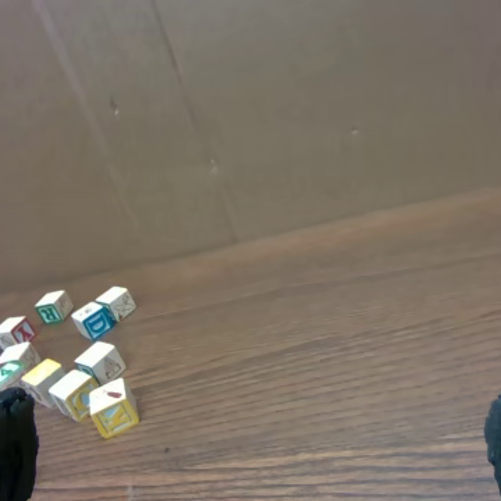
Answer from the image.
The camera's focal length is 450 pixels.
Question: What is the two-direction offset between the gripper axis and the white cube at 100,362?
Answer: 16.4 cm to the left, then 20.6 cm down

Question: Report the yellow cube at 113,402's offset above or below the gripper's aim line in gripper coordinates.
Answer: 19.4 cm down

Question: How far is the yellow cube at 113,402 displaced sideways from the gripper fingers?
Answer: 13.0 cm to the left

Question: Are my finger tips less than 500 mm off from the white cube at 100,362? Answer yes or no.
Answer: Yes

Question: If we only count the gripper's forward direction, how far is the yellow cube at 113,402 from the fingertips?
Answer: 20.7 cm

